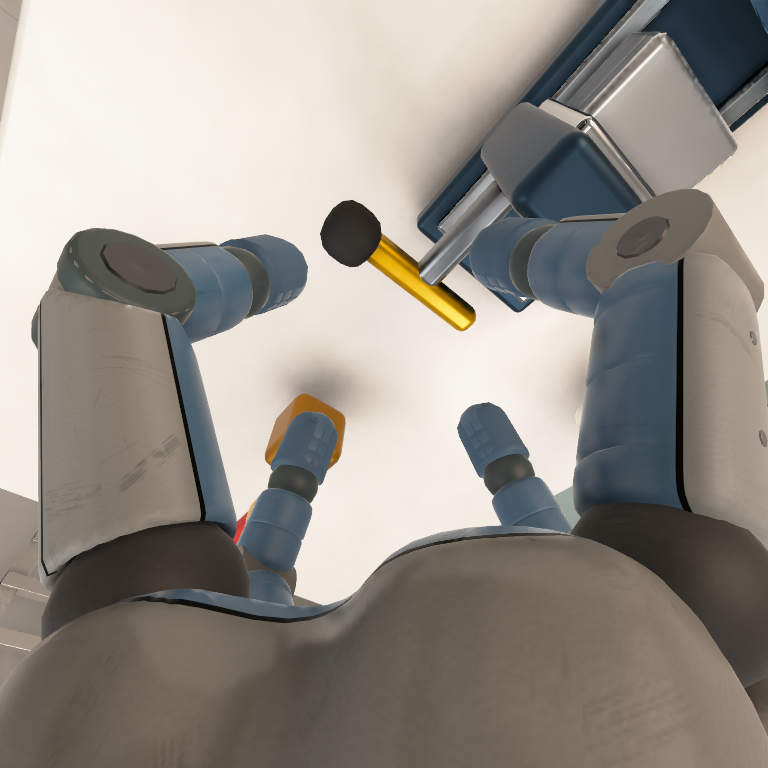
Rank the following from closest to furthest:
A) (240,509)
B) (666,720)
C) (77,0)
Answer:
(666,720), (77,0), (240,509)

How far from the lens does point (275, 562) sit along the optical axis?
0.455 ft

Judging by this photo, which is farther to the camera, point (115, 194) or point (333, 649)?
point (115, 194)

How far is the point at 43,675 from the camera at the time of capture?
0.035 metres

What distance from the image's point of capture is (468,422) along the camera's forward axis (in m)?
0.168

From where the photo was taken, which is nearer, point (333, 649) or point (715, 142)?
point (333, 649)

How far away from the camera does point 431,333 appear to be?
34.7 centimetres

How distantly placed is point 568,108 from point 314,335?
0.236 m

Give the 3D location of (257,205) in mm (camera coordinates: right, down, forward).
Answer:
(-86, -121, 287)

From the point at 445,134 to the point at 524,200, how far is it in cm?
14.5

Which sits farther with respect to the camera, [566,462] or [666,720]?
[566,462]

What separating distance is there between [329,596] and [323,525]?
200 mm

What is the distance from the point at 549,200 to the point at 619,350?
0.099 m

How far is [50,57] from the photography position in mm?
239

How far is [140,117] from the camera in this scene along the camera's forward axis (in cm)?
25.6

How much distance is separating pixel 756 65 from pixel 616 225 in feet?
0.746

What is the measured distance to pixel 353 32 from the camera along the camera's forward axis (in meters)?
0.227

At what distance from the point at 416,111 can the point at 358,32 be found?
49 mm

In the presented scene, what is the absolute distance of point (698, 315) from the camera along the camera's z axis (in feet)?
0.190

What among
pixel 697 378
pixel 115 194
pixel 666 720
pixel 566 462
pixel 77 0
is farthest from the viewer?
pixel 566 462

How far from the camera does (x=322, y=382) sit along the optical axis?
384mm

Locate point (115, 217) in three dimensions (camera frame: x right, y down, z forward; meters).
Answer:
(-0.188, -0.116, 0.295)

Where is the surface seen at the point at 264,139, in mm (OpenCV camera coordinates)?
(-74, -151, 261)
